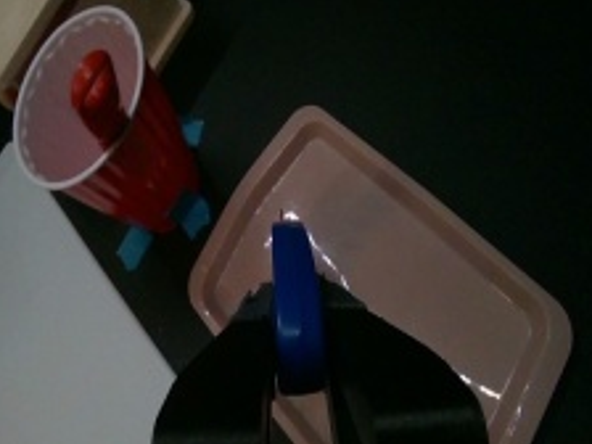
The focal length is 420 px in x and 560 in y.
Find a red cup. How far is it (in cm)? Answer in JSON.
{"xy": [159, 159], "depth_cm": 28.1}
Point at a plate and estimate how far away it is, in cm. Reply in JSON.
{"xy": [437, 270], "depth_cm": 25.8}
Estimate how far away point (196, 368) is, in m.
0.09
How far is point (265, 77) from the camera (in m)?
0.35
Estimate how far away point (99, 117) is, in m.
0.22
